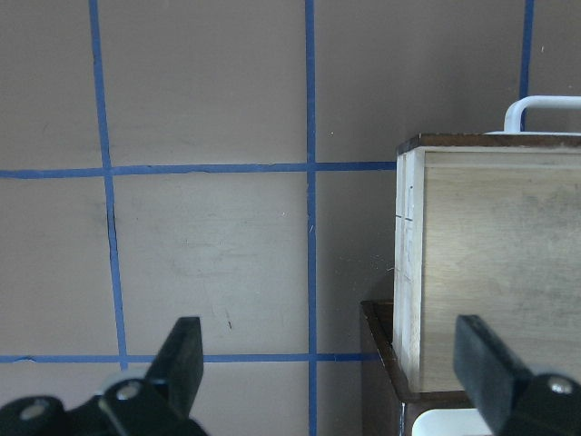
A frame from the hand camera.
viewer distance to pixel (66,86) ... 47.7 cm
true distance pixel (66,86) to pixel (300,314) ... 37.5 cm
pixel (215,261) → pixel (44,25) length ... 32.3 cm
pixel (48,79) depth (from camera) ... 47.6 cm
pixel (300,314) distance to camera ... 51.4 cm
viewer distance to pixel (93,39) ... 46.9 cm
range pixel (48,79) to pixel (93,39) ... 6.9 cm
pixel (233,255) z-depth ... 50.4 cm
